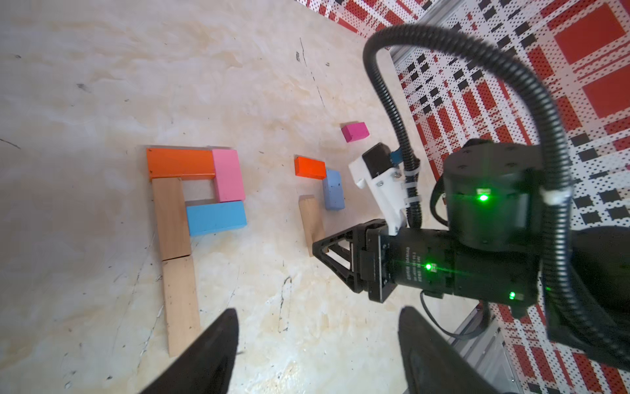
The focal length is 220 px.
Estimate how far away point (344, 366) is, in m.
0.287
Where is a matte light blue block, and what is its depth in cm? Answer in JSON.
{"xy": [221, 216], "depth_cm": 24.0}
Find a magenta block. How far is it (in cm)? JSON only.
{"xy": [228, 178], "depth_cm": 25.6}
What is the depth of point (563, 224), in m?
0.124
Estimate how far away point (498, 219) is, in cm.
14.3
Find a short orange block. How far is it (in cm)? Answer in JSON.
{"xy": [309, 168], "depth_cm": 33.5}
